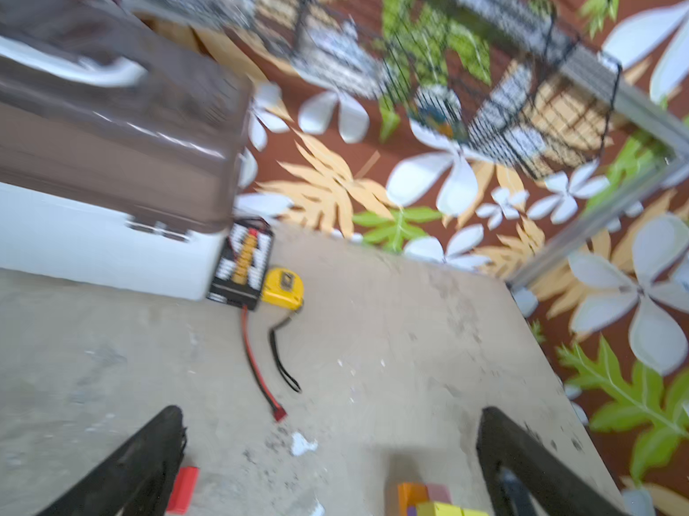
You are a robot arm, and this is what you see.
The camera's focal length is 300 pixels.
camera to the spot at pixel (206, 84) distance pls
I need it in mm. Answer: 291
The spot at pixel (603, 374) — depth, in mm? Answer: 618
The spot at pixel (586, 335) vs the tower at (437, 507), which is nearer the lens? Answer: tower at (437, 507)
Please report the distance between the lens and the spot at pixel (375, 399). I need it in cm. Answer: 41.1
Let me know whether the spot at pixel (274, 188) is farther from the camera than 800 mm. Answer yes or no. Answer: No.
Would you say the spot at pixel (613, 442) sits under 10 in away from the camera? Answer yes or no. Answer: No.
